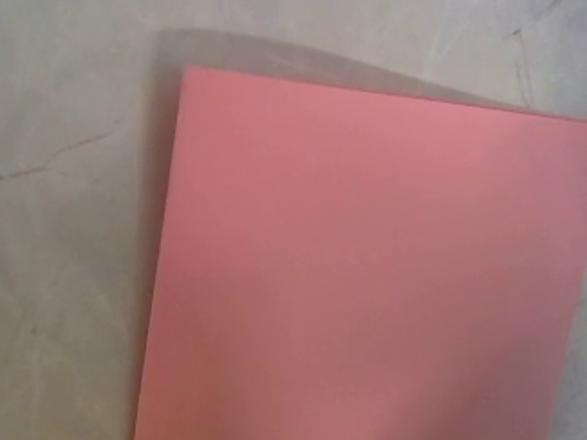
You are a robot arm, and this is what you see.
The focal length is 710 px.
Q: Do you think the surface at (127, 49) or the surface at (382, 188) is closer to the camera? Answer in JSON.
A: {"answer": "surface at (127, 49)"}
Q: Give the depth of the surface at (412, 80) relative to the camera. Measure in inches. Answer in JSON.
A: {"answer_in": 3.9}
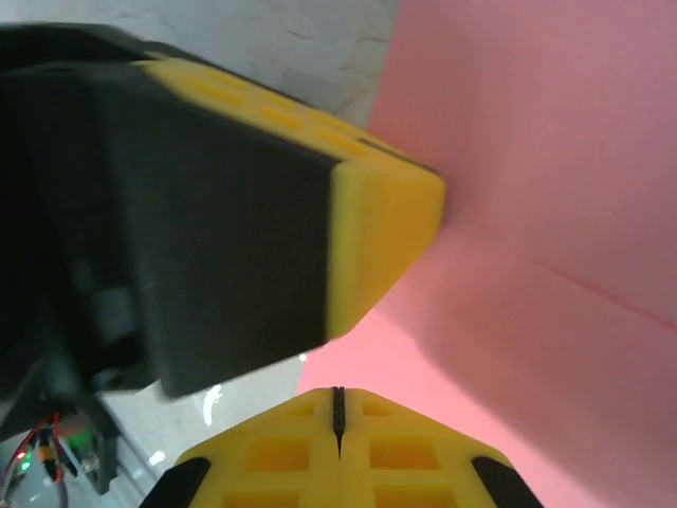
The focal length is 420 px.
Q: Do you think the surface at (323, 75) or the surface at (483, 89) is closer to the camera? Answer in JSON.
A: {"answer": "surface at (483, 89)"}
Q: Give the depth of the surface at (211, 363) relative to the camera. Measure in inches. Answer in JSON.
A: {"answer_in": 3.0}
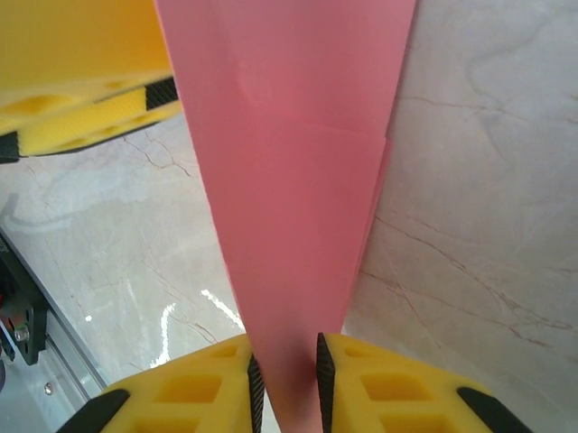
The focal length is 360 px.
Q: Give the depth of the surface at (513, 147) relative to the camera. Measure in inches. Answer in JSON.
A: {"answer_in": 3.0}
